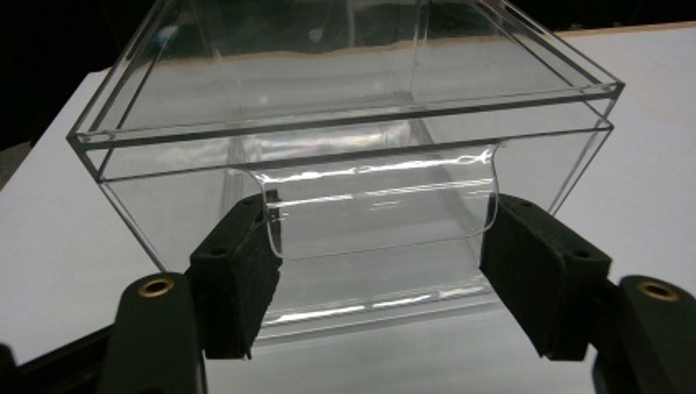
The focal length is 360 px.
the point at (237, 297) z-depth = 6.9 centimeters
the point at (435, 337) z-depth = 16.8 centimeters
the point at (87, 304) z-depth = 18.0 centimeters
the point at (545, 324) z-depth = 7.3 centimeters
the point at (549, 340) z-depth = 7.2 centimeters
the point at (627, 201) z-depth = 22.5 centimeters
